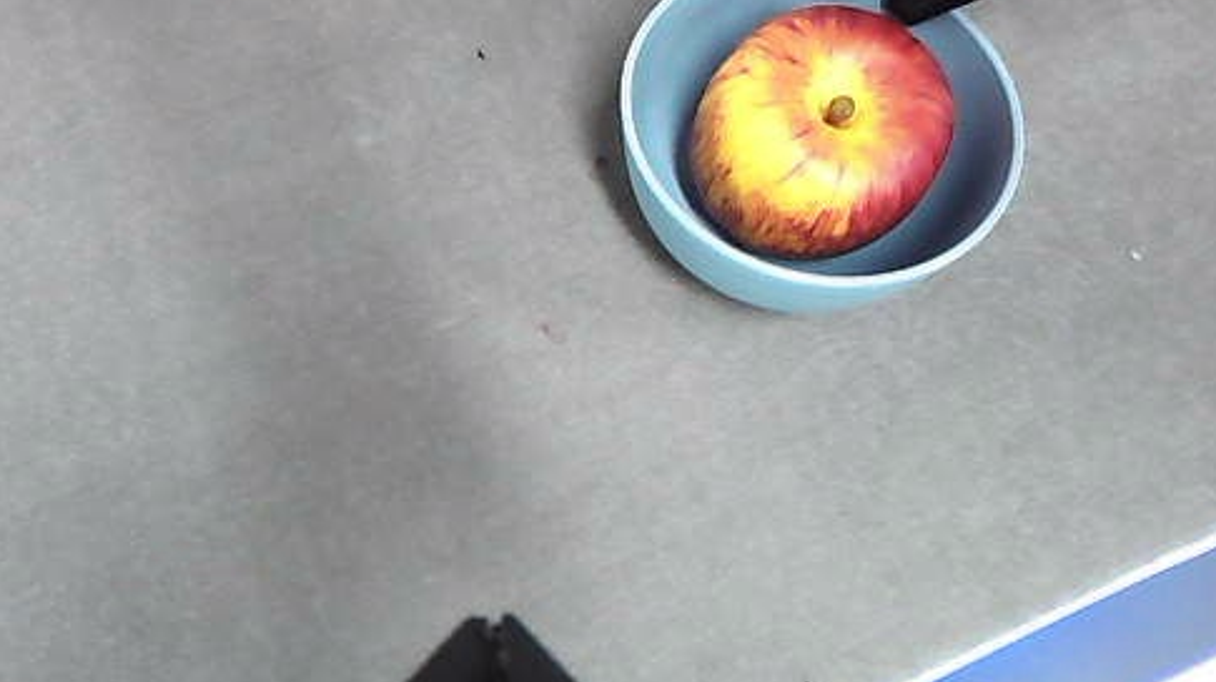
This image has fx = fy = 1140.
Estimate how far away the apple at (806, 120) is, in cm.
34.0
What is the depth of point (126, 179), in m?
0.390
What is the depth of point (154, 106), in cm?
40.0
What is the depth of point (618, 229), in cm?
38.7
